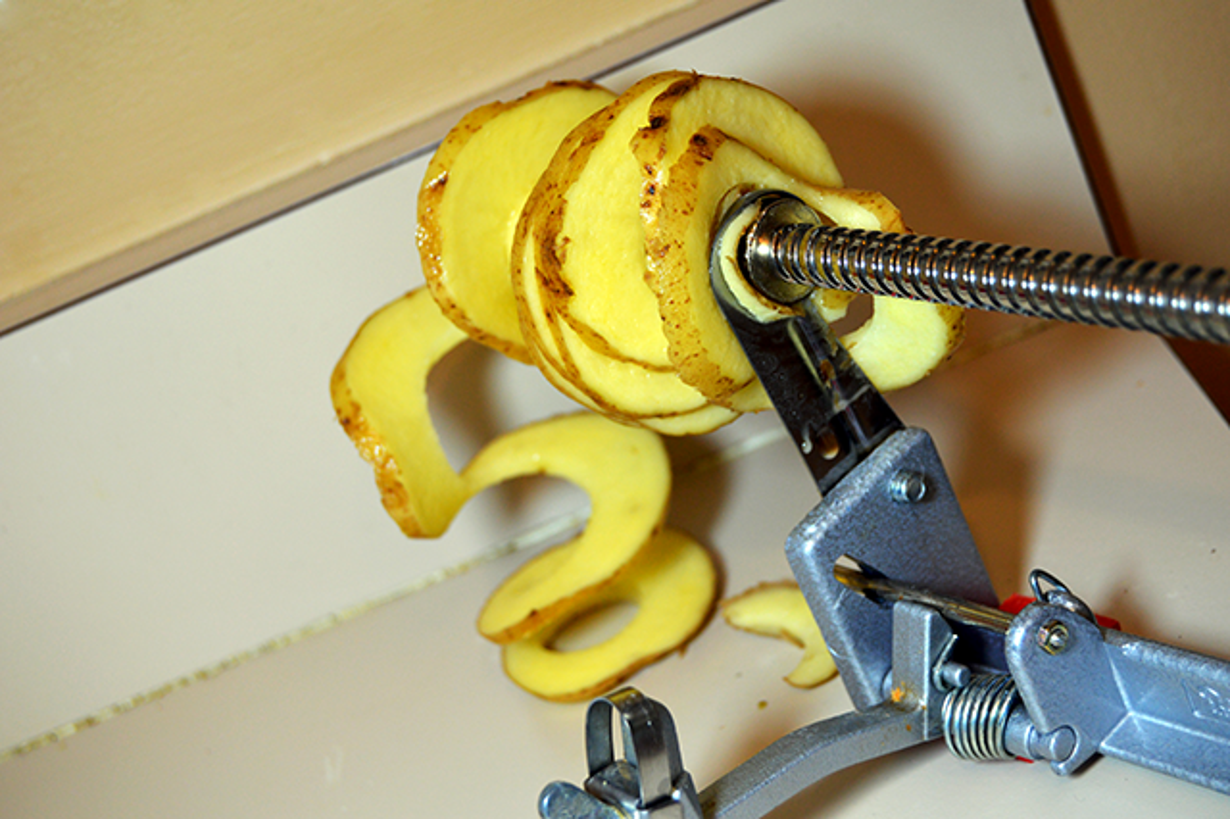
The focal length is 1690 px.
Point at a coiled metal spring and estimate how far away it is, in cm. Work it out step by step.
Pixel: (981, 718)
Opposite edges: (967, 758), (994, 675)
Size in pixels = √((994 − 967)² + (758 − 675)²) = 87 px
True size ≈ 1.8 cm
Depth = focal length × true size / size in pixels = 1690 × 1.8 / 87 = 35.0 cm
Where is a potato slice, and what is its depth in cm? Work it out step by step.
Pixel: (692, 293)
Opposite edges: (642, 208), (934, 366)
Size in pixels = √((934 − 642)² + (366 − 208)²) = 332 px
True size ≈ 6.9 cm
Depth = focal length × true size / size in pixels = 1690 × 6.9 / 332 = 35.1 cm
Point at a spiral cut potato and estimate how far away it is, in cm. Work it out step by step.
Pixel: (608, 337)
Opposite edges: (516, 677), (677, 72)
Size in pixels = √((677 − 516)² + (677 − 72)²) = 626 px
True size ≈ 14.3 cm
Depth = focal length × true size / size in pixels = 1690 × 14.3 / 626 = 38.6 cm
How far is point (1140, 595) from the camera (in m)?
0.382
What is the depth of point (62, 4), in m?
0.452
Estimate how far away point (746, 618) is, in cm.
42.2
